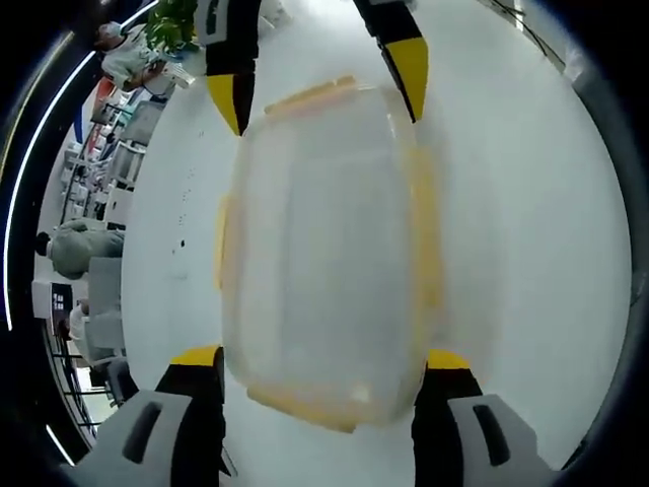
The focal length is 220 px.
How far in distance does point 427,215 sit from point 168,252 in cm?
38.3

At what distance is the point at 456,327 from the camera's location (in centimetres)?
11.4

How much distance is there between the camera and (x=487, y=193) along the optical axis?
113 millimetres

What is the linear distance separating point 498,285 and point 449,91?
0.553ft

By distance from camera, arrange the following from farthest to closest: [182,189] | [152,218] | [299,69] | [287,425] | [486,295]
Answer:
[152,218] → [182,189] → [299,69] → [287,425] → [486,295]

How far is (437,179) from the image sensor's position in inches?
5.15

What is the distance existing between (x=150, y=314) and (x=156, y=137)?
2.320ft

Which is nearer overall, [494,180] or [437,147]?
[494,180]

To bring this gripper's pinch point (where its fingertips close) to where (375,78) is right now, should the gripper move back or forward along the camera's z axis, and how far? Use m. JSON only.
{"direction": "forward", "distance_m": 0.040}

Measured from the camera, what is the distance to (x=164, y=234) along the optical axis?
32.8 centimetres

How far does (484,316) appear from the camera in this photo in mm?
105

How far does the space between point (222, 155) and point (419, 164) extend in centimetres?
25.6

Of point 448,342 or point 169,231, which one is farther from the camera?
point 169,231

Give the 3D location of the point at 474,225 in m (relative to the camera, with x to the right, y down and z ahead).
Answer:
(0.101, -0.017, 0.116)

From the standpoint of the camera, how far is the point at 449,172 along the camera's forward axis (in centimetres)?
12.7

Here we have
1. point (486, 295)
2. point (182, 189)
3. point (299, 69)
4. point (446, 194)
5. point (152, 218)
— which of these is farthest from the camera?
point (152, 218)

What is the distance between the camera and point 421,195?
0.13 metres

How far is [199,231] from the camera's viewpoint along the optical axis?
0.848ft

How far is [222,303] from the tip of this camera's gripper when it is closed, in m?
0.14

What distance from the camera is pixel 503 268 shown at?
103mm

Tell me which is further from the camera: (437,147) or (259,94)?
(259,94)

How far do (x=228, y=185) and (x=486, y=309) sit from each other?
0.28m

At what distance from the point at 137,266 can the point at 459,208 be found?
0.68 m

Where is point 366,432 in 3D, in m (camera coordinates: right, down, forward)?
(0.036, 0.146, 0.123)

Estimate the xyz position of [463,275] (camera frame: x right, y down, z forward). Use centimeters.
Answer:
(9.2, 1.6, 11.6)

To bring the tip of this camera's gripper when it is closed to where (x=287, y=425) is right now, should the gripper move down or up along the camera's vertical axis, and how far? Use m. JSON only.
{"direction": "down", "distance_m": 0.124}

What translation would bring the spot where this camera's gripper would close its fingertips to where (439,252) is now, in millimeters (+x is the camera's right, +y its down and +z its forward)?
(79, -49, 1)
